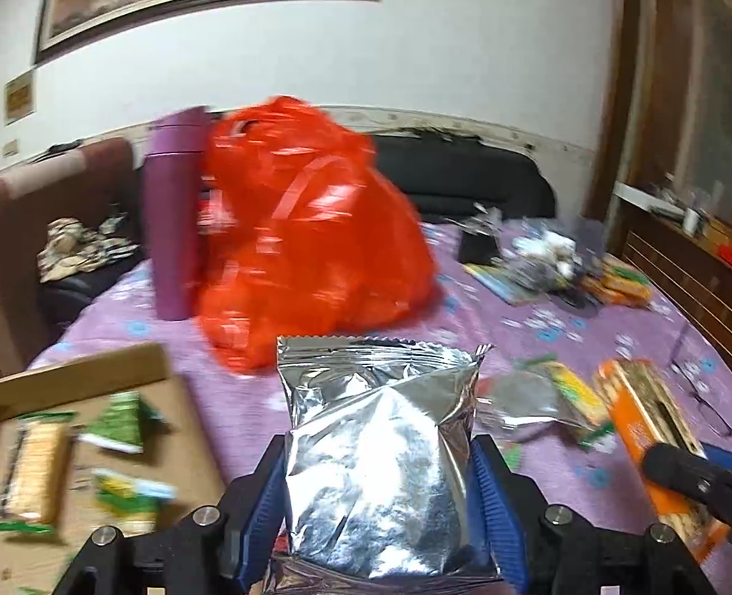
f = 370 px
### Which one is less deep in the scene, pixel (482, 530) or pixel (619, 524)?
Pixel (482, 530)

### Depth estimate for pixel (91, 461), please. Give it in inches. No need to be exact.
~8 inches

### What distance is pixel (185, 86) from the camera at? Give it in inches. No need to be exact.
~55 inches

### Could you estimate how far pixel (577, 201) is from the camera? Give it in inches. No need to be exact.
~67 inches

### between pixel (610, 289) and pixel (383, 68) which is further from camera
Pixel (383, 68)

